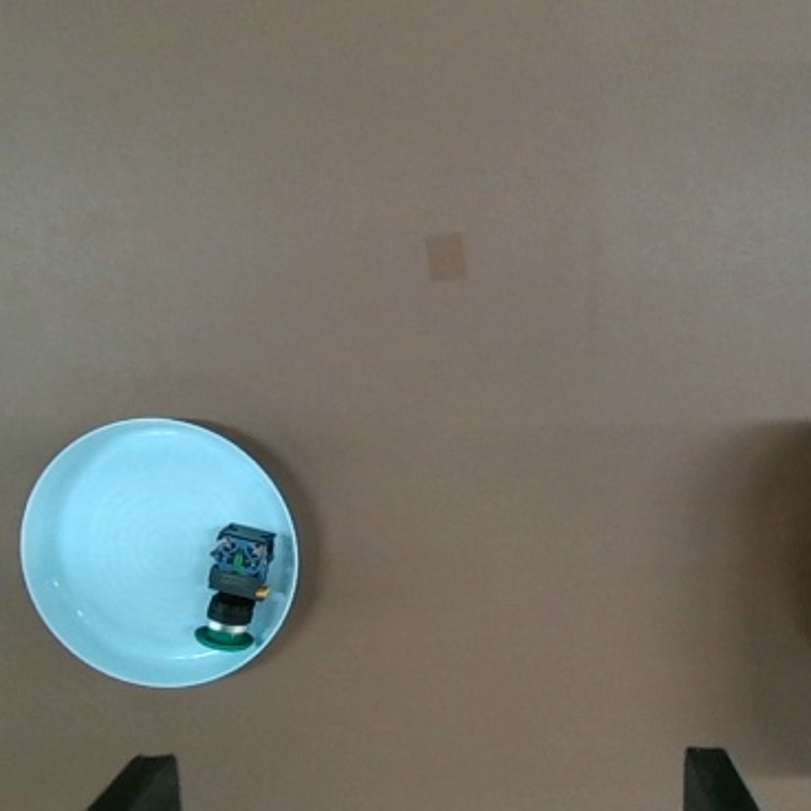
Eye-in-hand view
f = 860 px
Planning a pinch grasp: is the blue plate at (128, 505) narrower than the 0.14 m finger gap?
no
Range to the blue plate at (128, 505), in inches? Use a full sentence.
The distance from the camera to the blue plate at (128, 505) is 22.5 in.
